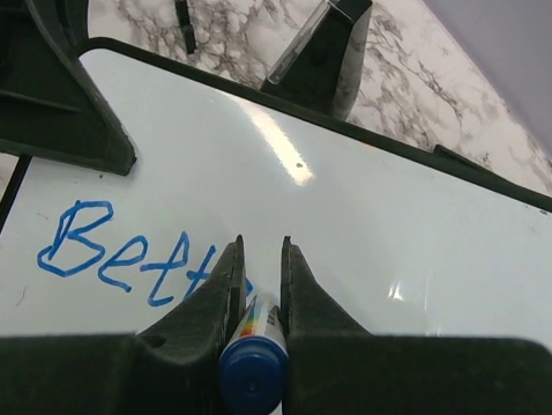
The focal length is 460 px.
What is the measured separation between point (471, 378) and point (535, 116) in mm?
700

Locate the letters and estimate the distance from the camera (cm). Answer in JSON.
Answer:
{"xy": [122, 261], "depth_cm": 20.1}

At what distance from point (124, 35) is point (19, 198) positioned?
44.7cm

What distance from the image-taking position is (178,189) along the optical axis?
0.203 m

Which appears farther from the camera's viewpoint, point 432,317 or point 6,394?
point 432,317

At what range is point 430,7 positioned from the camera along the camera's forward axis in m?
0.682

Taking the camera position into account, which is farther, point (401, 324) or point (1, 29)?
point (1, 29)

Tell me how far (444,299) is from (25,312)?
183 millimetres

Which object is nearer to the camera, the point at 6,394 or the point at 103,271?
the point at 6,394

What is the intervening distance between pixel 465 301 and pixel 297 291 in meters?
0.113

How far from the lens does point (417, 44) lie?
657 millimetres

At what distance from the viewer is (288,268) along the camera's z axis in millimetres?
116

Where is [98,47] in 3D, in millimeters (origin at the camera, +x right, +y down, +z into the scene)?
(-87, -78, 221)

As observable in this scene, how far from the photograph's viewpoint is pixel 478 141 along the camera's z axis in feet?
2.028

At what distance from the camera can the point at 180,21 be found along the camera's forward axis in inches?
23.50

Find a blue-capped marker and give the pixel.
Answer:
(251, 377)

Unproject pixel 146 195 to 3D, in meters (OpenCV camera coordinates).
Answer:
(-0.058, -0.005, 0.205)

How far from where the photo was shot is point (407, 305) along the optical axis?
0.185 m

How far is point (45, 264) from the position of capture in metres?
0.207
